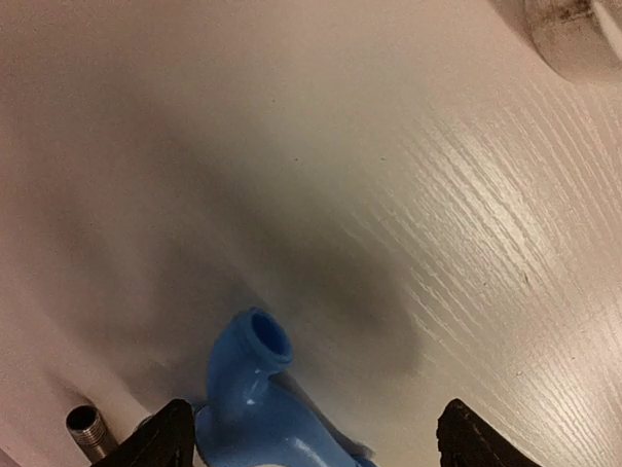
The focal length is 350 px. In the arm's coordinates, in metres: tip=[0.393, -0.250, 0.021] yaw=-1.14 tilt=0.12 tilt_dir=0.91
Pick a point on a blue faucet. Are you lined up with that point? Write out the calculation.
Blue faucet: at (252, 424)
Where the gripper would land: (325, 373)
Error right in the picture ≈ -0.021 m
Error up in the picture ≈ -0.005 m
Picture right, in the arm's axes = (cos(yaw), sin(yaw)) = (cos(-1.14), sin(-1.14)) = (0.418, -0.909)
Picture up, in the arm's axes = (-sin(yaw), cos(yaw)) = (0.909, 0.418)
Move = error right × picture right + error up × picture up = -0.021 × (0.418, -0.909) + (-0.005) × (0.909, 0.418) = (-0.013, 0.017) m
New position = tip + move = (0.393, -0.250) + (-0.013, 0.017) = (0.380, -0.233) m
Distance to move = √((-0.013)² + 0.017²) = 0.021 m
Lined up (within 0.02 m)? 0.021 ≥ 0.02, so no
